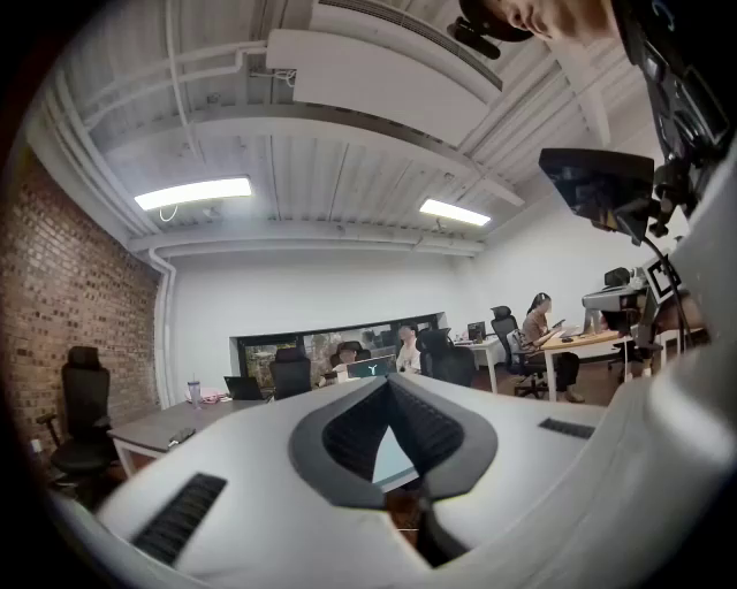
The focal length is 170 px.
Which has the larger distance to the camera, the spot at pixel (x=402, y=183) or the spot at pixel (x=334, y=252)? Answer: The spot at pixel (x=334, y=252) is further away.
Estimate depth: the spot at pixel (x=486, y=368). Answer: Roughly 2.65 meters.
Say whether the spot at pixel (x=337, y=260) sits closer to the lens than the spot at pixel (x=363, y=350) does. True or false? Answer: false
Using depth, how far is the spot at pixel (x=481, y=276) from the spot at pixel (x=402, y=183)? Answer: They're about 2.32 meters apart.
